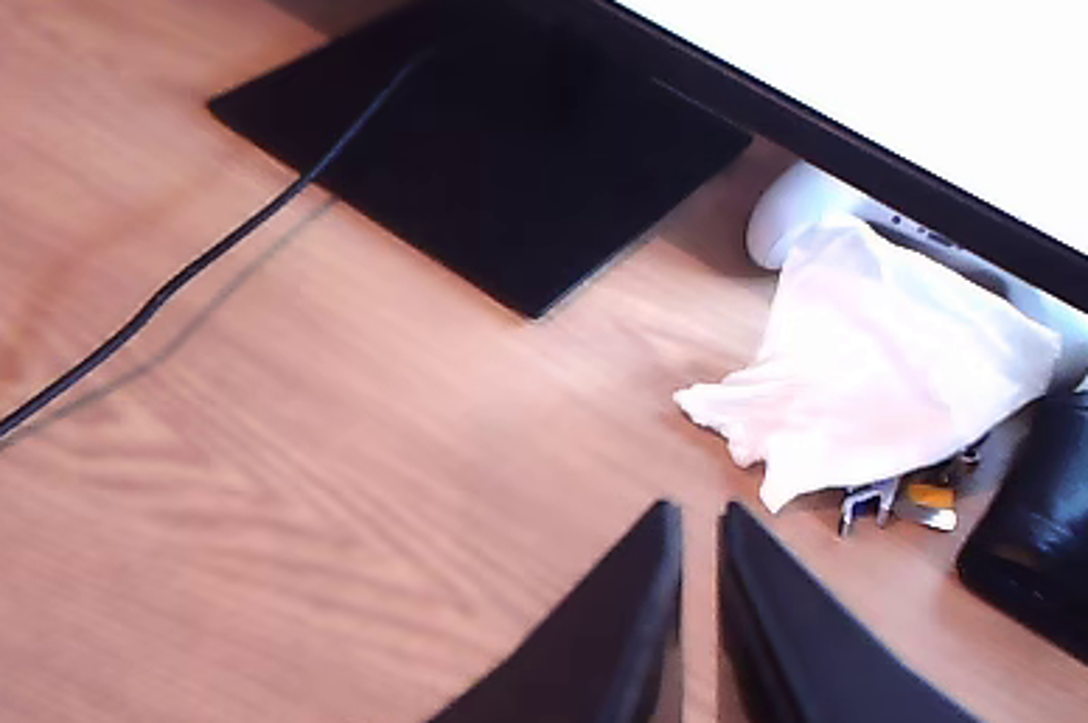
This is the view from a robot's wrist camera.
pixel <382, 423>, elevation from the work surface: 0.0 centimeters
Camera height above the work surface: 36.2 centimeters
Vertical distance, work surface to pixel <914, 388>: 4.2 centimeters
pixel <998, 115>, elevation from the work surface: 15.7 centimeters
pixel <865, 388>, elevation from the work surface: 3.4 centimeters
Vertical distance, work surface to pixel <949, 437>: 3.5 centimeters
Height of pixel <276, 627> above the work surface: 0.0 centimeters
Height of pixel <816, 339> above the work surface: 3.6 centimeters
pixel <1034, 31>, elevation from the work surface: 18.7 centimeters
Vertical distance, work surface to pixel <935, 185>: 12.6 centimeters
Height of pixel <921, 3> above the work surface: 17.9 centimeters
